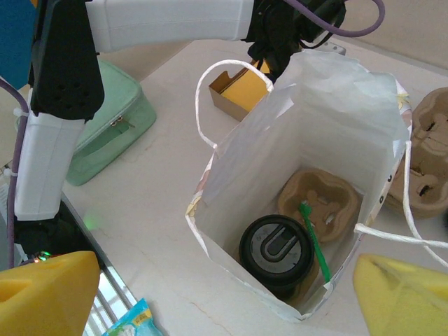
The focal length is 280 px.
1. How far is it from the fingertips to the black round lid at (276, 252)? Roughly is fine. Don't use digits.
Twenty-four centimetres.
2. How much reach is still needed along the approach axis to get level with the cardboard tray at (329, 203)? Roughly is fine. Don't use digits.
Thirty-one centimetres.
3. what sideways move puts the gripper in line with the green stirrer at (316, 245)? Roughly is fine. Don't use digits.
Right: eleven centimetres.
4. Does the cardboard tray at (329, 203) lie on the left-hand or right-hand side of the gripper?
Right.
